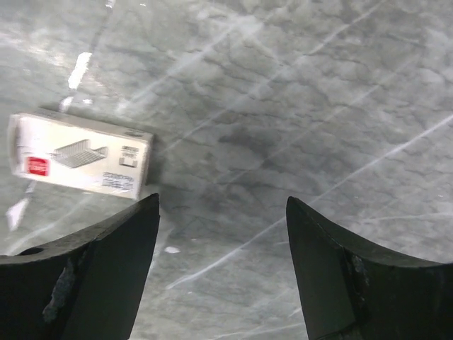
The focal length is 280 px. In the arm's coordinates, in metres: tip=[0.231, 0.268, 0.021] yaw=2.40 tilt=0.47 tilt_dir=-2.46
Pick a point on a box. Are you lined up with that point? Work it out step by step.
Box: at (55, 148)
Going straight down, the gripper lands at: (221, 194)
Error right in the picture ~ -0.073 m
Error up in the picture ~ 0.036 m
Picture right, in the arm's axes = (cos(yaw), sin(yaw)) = (cos(2.40), sin(2.40)) = (-0.737, 0.675)
Picture up, in the arm's axes = (-sin(yaw), cos(yaw)) = (-0.675, -0.737)
Move = error right * picture right + error up * picture up = -0.073 * (-0.737, 0.675) + 0.036 * (-0.675, -0.737) = (0.030, -0.076) m
New position = tip + move = (0.231, 0.268) + (0.030, -0.076) = (0.261, 0.192) m
Length of the move = sqrt(0.030**2 + (-0.076)**2) = 0.082 m
Lined up (within 0.02 m)? 0.082 >= 0.02, so no
